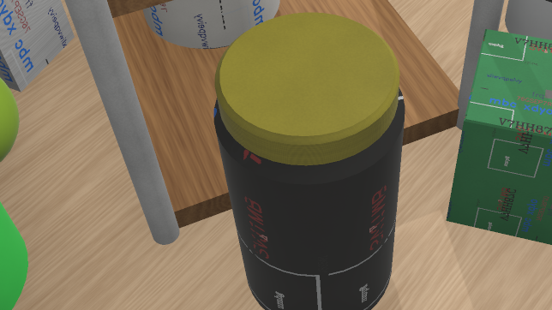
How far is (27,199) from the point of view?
1.342 ft

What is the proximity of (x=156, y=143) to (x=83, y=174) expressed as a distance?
1.80 inches

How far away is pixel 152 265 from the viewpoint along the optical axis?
37.7 cm

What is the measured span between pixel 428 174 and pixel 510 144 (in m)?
0.083

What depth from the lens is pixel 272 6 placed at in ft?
1.474

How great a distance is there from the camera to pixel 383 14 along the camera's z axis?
46.1 cm

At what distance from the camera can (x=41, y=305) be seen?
36.8 cm

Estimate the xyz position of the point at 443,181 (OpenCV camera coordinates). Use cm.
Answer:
(9.0, 1.4, 39.5)

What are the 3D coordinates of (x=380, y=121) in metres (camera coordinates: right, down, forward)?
(0.035, -0.011, 0.249)

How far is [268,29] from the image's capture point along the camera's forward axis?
27.6 centimetres

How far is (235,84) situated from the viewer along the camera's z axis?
25.9 centimetres

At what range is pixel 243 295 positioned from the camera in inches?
14.26
